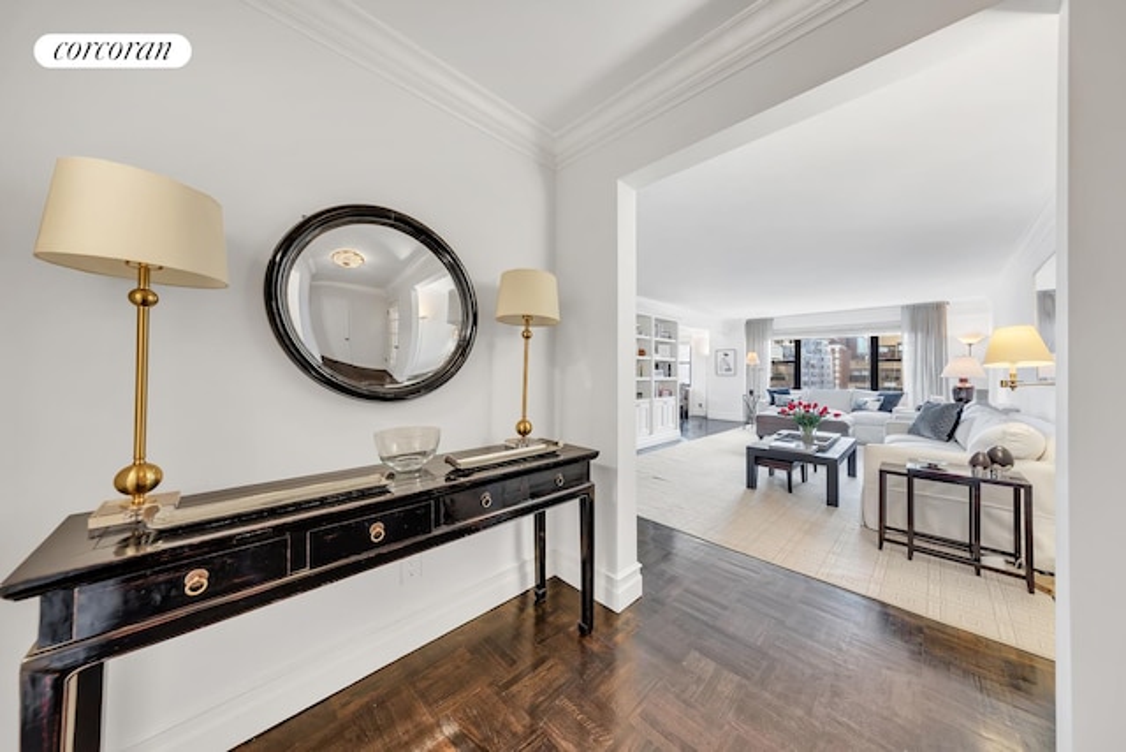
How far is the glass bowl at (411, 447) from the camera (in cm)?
145.0
